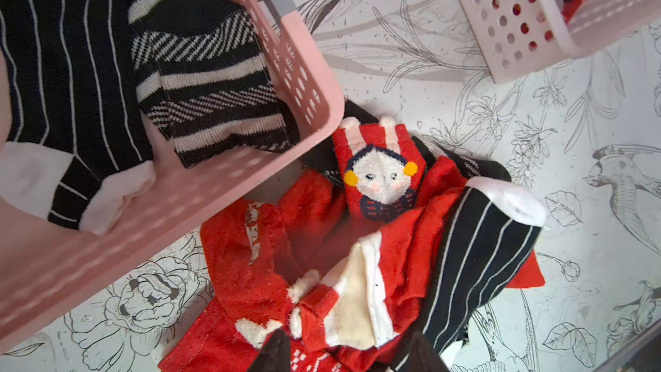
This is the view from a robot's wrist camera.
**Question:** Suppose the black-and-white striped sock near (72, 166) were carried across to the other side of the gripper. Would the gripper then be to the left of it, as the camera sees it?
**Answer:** yes

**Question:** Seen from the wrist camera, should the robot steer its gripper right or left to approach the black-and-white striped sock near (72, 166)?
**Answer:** left

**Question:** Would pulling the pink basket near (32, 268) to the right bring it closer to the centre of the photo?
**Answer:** yes

